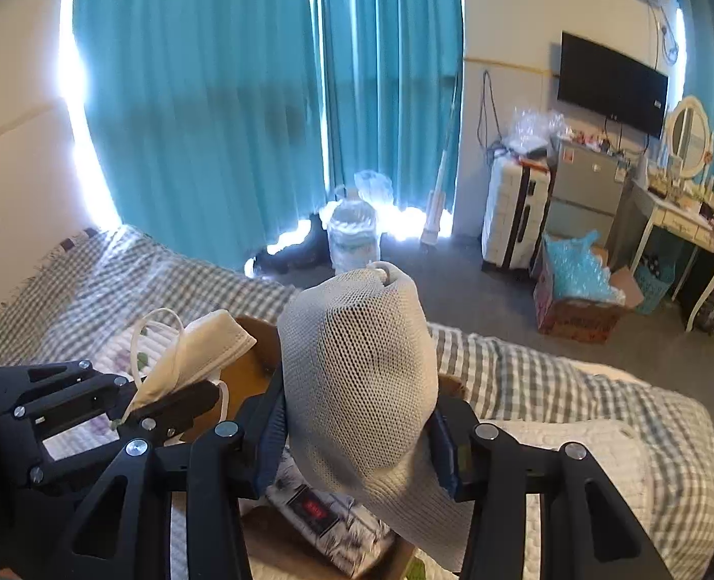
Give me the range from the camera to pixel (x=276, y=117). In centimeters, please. 145.6 cm
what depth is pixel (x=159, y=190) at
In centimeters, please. 98.3 cm
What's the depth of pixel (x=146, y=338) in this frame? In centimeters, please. 40.1 cm
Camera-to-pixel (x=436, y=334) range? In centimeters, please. 40.2 cm
